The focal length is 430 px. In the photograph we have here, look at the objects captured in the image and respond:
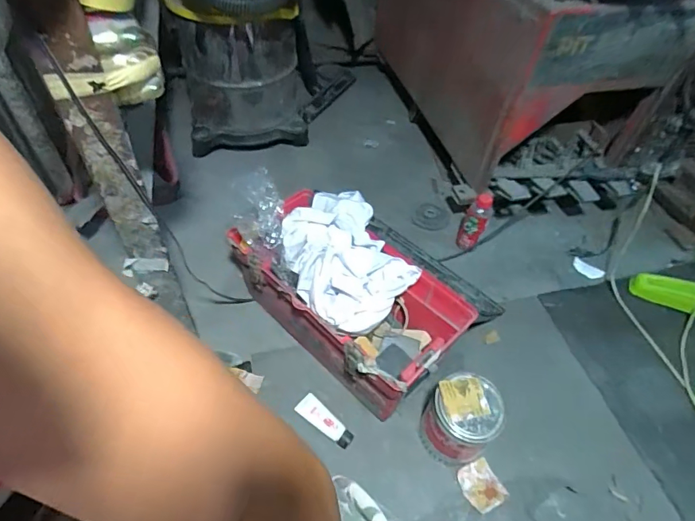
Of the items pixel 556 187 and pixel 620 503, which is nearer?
pixel 620 503

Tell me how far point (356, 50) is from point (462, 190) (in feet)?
2.646

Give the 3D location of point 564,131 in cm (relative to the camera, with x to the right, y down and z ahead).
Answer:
(51.6, -30.8, 103.1)

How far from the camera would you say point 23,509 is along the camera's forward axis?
28.5 cm

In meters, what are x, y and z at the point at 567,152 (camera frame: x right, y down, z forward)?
(0.531, -0.261, 1.045)

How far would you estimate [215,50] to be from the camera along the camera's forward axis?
1.019 m

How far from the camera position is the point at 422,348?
787 millimetres

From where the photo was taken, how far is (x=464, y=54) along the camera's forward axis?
128.2 centimetres

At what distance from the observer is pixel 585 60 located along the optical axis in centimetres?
77.0

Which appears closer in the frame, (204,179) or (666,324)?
(666,324)

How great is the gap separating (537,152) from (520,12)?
38.6 centimetres

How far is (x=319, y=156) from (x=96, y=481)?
121.2cm

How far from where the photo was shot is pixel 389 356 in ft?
2.617

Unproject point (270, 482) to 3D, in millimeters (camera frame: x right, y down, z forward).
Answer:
(-35, 100, 195)

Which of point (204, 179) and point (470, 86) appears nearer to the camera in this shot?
point (470, 86)

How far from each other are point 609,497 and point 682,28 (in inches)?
31.66

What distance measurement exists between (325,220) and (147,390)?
24.93 inches

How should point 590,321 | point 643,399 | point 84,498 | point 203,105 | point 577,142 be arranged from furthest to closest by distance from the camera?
point 203,105 > point 577,142 > point 590,321 > point 643,399 > point 84,498

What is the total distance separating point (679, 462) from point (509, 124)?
660mm

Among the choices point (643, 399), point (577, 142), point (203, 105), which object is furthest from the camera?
point (203, 105)

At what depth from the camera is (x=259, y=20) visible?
987 millimetres

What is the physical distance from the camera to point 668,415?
2.563 ft

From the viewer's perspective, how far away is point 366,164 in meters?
1.323
